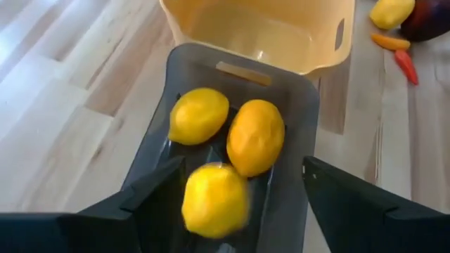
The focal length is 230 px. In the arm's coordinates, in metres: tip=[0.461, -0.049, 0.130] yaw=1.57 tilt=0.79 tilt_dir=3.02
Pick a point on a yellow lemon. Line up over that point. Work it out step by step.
Yellow lemon: at (199, 112)
Spot straight below the gripper: (227, 194)
Offset right in the image: about -0.026 m
Offset up in the image: about 0.077 m
Image right, in the arm's axes = (cos(yaw), sin(yaw)) = (cos(1.57), sin(1.57)) = (0.001, 1.000)
Image up, in the arm's axes = (-sin(yaw), cos(yaw)) = (-1.000, 0.001)
Move = offset right * image right + offset up * image up = -0.026 * (0.001, 1.000) + 0.077 * (-1.000, 0.001) = (-0.077, -0.026) m
Goal = tip + move = (0.461, -0.049) + (-0.077, -0.026) = (0.384, -0.075) m
Distance to move = sqrt((-0.077)^2 + (-0.026)^2) = 0.081 m
Lined up before the move (within 0.02 m)? 0.081 >= 0.02, so no
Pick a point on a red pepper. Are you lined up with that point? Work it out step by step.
Red pepper: at (403, 60)
Spot straight below the gripper: (227, 194)
Offset right in the image: about 0.269 m
Offset up in the image: about 0.204 m
Image right, in the arm's axes = (cos(yaw), sin(yaw)) = (cos(1.57), sin(1.57)) = (0.001, 1.000)
Image up, in the arm's axes = (-sin(yaw), cos(yaw)) = (-1.000, 0.001)
Move = offset right * image right + offset up * image up = 0.269 * (0.001, 1.000) + 0.204 * (-1.000, 0.001) = (-0.204, 0.269) m
Goal = tip + move = (0.461, -0.049) + (-0.204, 0.269) = (0.257, 0.220) m
Distance to move = sqrt((-0.204)^2 + 0.269^2) = 0.338 m
Lined up (within 0.02 m)? 0.338 >= 0.02, so no
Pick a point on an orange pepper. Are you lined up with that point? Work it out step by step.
Orange pepper: at (394, 44)
Spot straight below the gripper: (227, 194)
Offset right in the image: about 0.261 m
Offset up in the image: about 0.231 m
Image right, in the arm's axes = (cos(yaw), sin(yaw)) = (cos(1.57), sin(1.57)) = (0.001, 1.000)
Image up, in the arm's axes = (-sin(yaw), cos(yaw)) = (-1.000, 0.001)
Move = offset right * image right + offset up * image up = 0.261 * (0.001, 1.000) + 0.231 * (-1.000, 0.001) = (-0.231, 0.261) m
Goal = tip + move = (0.461, -0.049) + (-0.231, 0.261) = (0.230, 0.212) m
Distance to move = sqrt((-0.231)^2 + 0.261^2) = 0.349 m
Lined up (within 0.02 m)? 0.349 >= 0.02, so no
